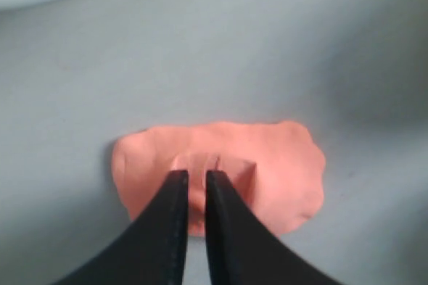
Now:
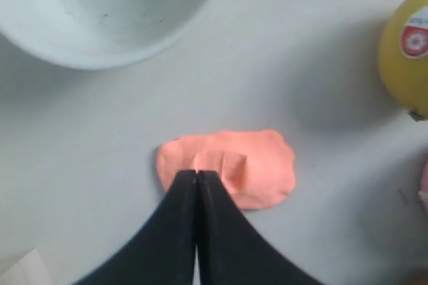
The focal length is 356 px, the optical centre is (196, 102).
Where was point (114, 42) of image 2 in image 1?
out of view
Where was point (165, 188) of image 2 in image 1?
[124, 203]
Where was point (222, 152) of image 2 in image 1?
[217, 155]
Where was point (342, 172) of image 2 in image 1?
[390, 184]
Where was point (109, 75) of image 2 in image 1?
[32, 19]
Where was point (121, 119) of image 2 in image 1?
[54, 94]
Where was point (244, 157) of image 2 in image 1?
[253, 163]
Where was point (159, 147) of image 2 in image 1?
[115, 142]
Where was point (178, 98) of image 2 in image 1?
[149, 64]
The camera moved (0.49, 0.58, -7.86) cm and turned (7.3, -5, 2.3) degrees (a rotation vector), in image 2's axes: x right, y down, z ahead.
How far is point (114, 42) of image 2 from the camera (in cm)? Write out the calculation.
Match in image 1: out of view, so can't triangulate
Depth by eye ~ 19.3 cm
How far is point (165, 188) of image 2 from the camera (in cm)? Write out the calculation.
Match in image 1: (124, 203)
Lens distortion: small
Without the rotation = (124, 203) rotated by (-7.3, 5, -2.3) degrees = (158, 255)
Disparity in y = 255 - 188 = 67 px
Pixels from centre = 255 - 102 = 153 px
Depth = (focal length * move down - pixels from centre * move ahead) / disparity = (356 * 0.58 - 153 * (-7.86)) / 67 = (206.48 - (-1202.58)) / 67 = 1409.06 / 67 = 21.0 cm
